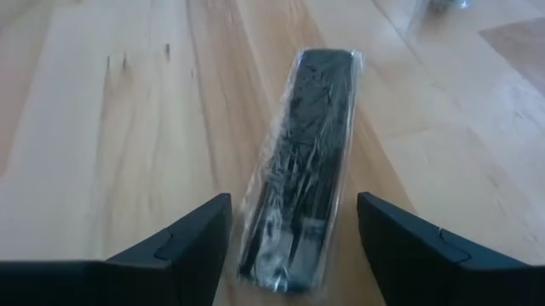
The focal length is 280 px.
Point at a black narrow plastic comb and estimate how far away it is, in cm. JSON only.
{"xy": [297, 161], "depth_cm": 11.6}
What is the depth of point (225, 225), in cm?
9.3
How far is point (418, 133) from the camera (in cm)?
12.4
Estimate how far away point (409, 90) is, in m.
0.137
